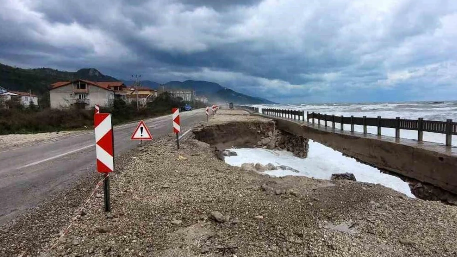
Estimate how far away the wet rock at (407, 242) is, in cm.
337.1
